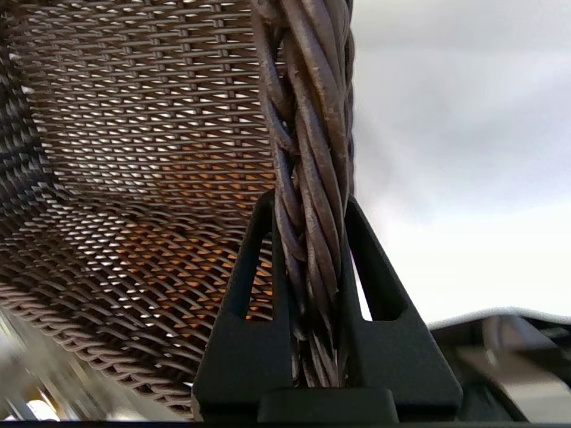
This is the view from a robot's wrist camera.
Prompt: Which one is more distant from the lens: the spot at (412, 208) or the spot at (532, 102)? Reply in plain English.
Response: In this photo, of the spot at (412, 208) and the spot at (532, 102), the more distant one is the spot at (412, 208).

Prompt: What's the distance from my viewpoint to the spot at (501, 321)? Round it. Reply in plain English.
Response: Along the camera's viewing axis, the spot at (501, 321) is 37 centimetres out.

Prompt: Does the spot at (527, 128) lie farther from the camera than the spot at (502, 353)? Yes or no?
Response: no

